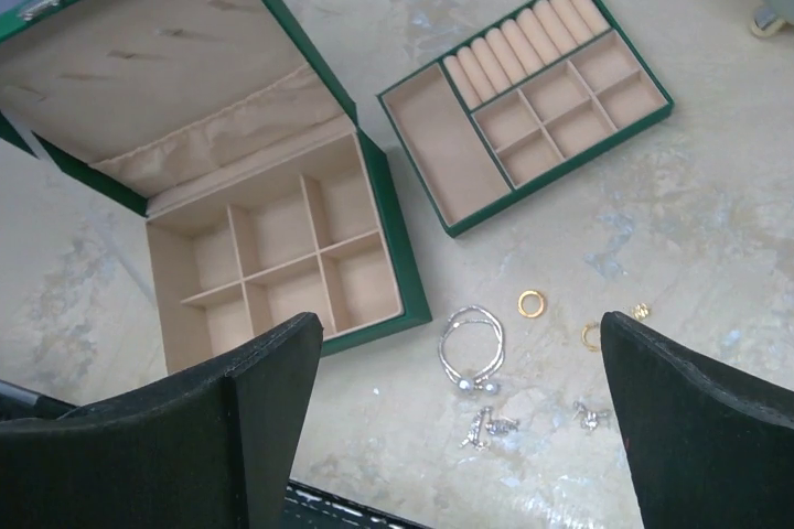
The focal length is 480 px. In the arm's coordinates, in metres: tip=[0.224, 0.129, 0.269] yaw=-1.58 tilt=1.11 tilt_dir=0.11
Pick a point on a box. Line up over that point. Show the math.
Box: at (544, 90)
Going straight down, the gripper lands at: (537, 349)
Offset right in the image: about 0.015 m
Offset up in the image: about 0.229 m
Image right, in the arm's axes = (cos(yaw), sin(yaw)) = (cos(-1.58), sin(-1.58)) = (-0.009, -1.000)
Image up, in the arm's axes = (-sin(yaw), cos(yaw)) = (1.000, -0.009)
Move = offset right * image right + offset up * image up = 0.015 * (-0.009, -1.000) + 0.229 * (1.000, -0.009) = (0.229, -0.017) m
Goal = tip + move = (0.224, 0.129) + (0.229, -0.017) = (0.453, 0.112) m
Length of the move = sqrt(0.229^2 + (-0.017)^2) = 0.230 m
Lined up already (within 0.02 m)? 0.230 >= 0.02, so no
